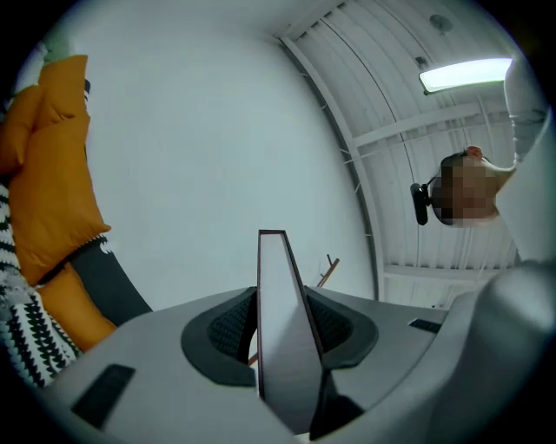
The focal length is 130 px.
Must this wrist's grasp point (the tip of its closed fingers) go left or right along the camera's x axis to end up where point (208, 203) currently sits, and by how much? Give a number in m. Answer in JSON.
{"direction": "left", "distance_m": 0.319}

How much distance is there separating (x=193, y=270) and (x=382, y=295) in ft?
8.74

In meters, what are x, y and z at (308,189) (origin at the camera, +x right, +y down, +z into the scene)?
(0.237, -0.250, 0.945)

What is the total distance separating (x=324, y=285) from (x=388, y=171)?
1.44m

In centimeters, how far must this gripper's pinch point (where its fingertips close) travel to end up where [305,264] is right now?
81.8

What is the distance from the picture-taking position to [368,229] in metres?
1.59

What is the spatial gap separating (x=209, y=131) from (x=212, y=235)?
1.735 feet

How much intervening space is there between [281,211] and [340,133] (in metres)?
1.36

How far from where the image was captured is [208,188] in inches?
21.49

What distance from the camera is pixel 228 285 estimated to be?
22.27 inches

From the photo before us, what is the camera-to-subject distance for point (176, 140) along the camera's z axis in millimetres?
449

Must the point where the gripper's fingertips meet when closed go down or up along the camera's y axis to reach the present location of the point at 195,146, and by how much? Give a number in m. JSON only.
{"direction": "up", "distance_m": 0.417}

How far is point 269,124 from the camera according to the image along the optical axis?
2.514 ft

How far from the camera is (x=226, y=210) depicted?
592mm

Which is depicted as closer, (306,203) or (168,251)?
(168,251)

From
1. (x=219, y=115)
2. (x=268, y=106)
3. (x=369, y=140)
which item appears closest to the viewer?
(x=219, y=115)

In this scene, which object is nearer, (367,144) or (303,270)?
(303,270)

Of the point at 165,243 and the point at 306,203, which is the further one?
the point at 306,203

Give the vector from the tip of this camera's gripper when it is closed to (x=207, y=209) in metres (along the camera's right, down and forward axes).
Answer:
(-0.321, -0.113, 0.431)

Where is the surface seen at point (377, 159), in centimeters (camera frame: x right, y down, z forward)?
(115.9, -72.9, 120.3)

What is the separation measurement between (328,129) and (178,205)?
1.60m

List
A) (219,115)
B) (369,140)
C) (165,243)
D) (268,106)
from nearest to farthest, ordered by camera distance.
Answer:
(165,243)
(219,115)
(268,106)
(369,140)

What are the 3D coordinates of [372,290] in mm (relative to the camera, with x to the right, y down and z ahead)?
(1629, 1159, 1798)

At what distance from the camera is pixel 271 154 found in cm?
76.3

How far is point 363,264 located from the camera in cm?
150.9

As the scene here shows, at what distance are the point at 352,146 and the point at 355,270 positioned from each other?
142.5cm

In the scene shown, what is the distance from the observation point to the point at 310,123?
104.1cm
